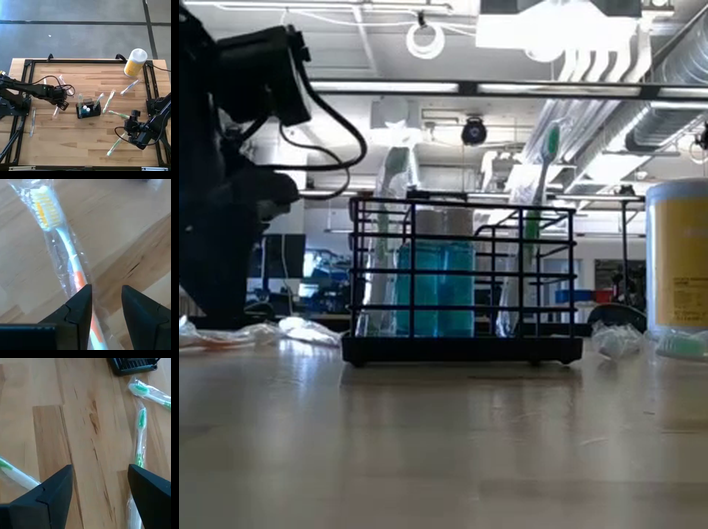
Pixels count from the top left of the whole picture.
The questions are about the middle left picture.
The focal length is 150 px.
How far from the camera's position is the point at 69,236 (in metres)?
0.123

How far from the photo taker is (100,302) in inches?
5.23

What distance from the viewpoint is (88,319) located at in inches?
3.20

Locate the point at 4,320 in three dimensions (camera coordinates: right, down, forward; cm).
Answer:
(-6.5, 4.5, 12.6)

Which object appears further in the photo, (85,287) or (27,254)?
(27,254)

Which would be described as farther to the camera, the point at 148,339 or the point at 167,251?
the point at 167,251

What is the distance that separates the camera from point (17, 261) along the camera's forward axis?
12.2 centimetres

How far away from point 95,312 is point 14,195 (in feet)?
0.369

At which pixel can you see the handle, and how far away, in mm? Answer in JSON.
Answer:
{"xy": [77, 279], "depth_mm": 127}

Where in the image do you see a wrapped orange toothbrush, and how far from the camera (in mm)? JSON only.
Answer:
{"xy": [59, 240], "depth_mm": 122}

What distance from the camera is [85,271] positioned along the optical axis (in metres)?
0.128

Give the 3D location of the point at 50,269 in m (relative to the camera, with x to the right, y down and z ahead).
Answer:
(-0.028, 0.004, 0.125)

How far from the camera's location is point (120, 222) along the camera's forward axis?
127 mm

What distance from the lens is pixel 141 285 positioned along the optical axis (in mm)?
135

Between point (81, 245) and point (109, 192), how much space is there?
48 millimetres

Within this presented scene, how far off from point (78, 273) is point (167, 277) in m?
0.082

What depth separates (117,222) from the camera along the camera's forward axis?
127mm

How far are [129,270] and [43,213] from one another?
0.278 ft

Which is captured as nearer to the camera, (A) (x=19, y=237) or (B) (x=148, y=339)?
(B) (x=148, y=339)
